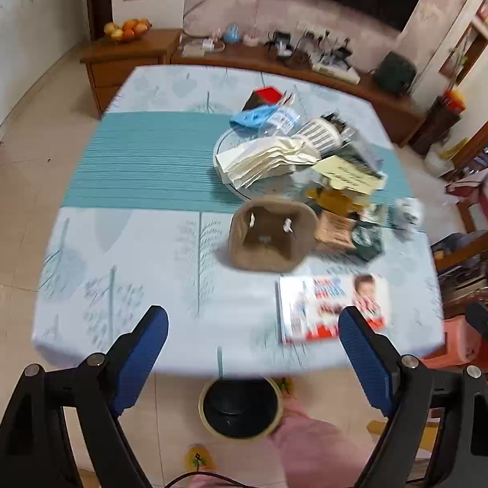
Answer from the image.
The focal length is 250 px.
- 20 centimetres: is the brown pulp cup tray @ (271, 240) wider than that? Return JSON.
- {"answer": false}
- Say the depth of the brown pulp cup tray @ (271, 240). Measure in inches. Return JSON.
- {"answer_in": 13.5}
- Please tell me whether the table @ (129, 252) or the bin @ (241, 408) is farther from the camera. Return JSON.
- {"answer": "bin"}
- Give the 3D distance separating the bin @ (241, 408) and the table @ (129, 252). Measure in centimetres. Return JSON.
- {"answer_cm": 79.6}
